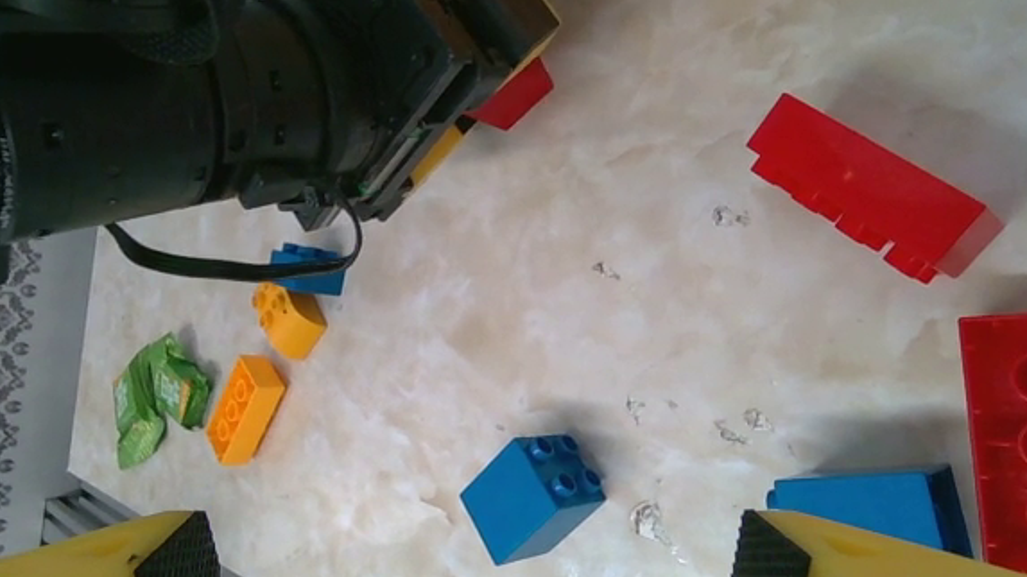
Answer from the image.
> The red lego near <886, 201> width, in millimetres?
24 millimetres
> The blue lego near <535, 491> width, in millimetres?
48 millimetres
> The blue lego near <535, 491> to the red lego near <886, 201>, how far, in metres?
0.149 metres
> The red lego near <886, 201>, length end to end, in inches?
2.7 inches
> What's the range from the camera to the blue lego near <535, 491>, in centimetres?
25.6 centimetres
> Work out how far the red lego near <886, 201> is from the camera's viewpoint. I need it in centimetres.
18.6 centimetres
